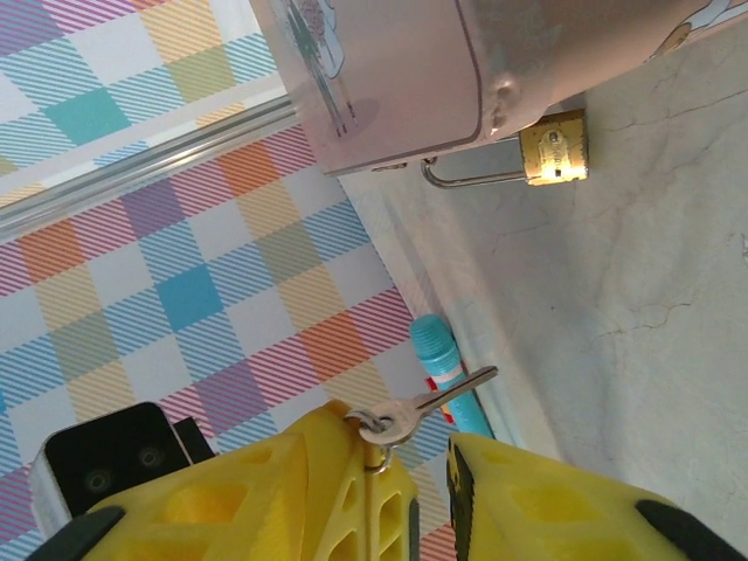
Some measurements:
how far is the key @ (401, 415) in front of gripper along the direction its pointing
approx. 1.1 cm

